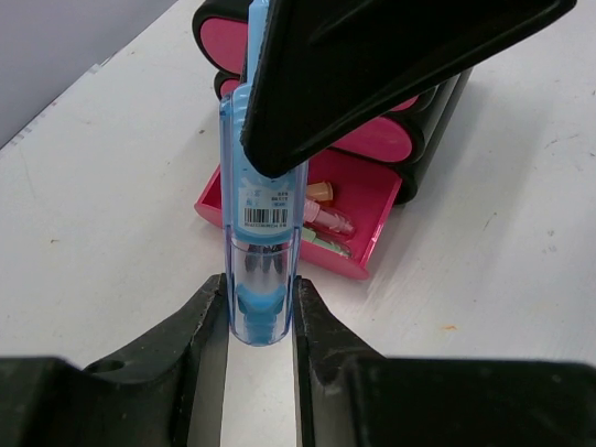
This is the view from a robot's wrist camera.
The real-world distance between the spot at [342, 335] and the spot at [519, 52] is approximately 52.5 centimetres.
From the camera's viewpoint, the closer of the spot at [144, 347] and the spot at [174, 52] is the spot at [144, 347].
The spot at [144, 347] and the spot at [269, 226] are 5.5 centimetres apart.
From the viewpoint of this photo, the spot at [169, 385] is 6.6 centimetres away.
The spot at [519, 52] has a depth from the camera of 50.6 centimetres.
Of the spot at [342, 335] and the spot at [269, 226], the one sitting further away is the spot at [269, 226].
